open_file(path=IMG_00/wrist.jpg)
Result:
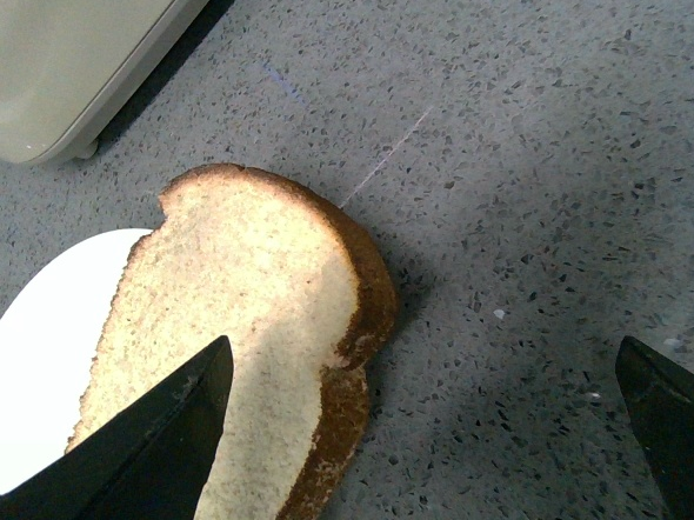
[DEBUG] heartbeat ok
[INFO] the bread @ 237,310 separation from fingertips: 2 inches
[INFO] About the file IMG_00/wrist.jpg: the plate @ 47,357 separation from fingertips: 8 inches
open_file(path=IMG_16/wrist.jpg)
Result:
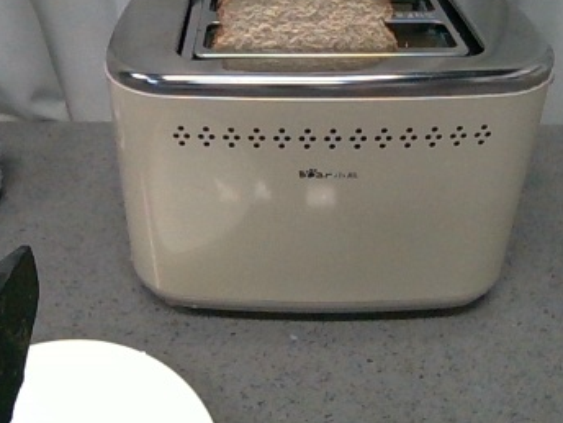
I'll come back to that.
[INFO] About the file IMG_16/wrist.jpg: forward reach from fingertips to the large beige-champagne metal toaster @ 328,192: 9 inches
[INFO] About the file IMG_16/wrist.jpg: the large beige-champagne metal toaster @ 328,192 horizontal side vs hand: right
